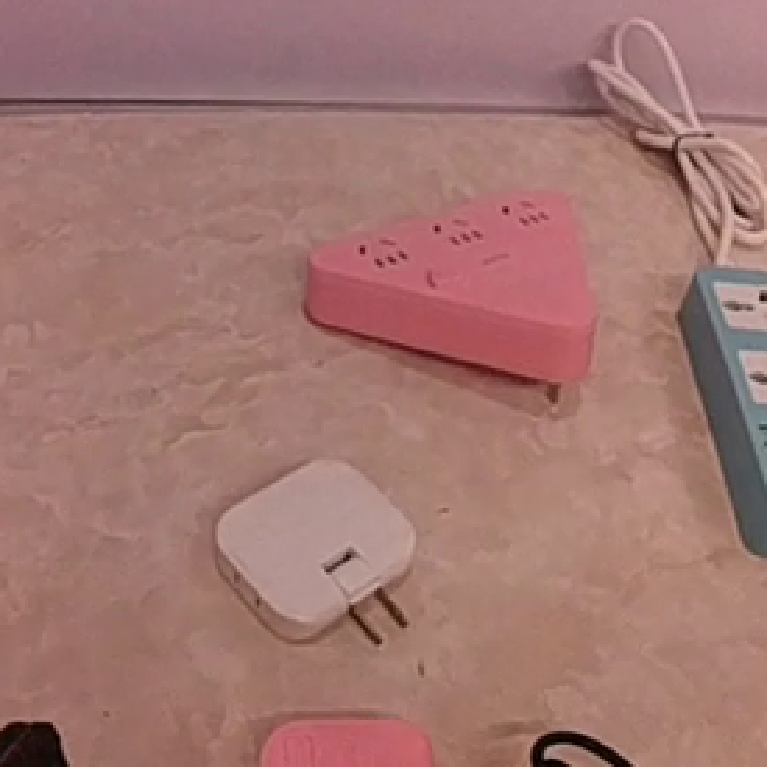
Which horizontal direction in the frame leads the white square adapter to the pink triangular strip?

Right.

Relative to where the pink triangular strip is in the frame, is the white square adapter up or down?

Down.

